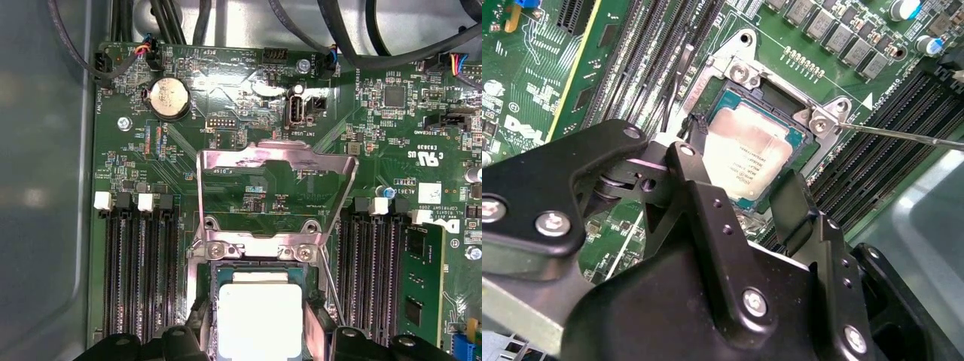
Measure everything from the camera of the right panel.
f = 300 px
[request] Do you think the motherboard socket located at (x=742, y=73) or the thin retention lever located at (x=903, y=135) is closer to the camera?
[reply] the thin retention lever
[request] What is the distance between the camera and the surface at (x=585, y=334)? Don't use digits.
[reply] five centimetres
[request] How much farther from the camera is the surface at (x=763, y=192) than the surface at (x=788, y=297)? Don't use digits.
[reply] nine centimetres
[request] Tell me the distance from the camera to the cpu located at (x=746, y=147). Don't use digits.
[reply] fifteen centimetres
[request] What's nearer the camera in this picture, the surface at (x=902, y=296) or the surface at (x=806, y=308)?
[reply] the surface at (x=806, y=308)
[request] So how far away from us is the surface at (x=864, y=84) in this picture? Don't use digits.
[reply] fourteen centimetres
